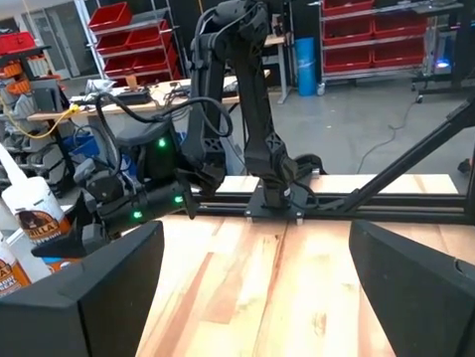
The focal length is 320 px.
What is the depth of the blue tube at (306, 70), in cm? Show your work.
Actual span ≈ 76.2 cm
Opposite edges: (304, 38), (308, 95)
Span in pixels = √((308 - 304)² + (95 - 38)²) = 57 px
Depth = focal length × actual span / span in pixels = 320 × 76.2 / 57 = 427.8 cm
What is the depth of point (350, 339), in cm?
42.8
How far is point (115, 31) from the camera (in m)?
4.99
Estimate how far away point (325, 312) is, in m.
0.47
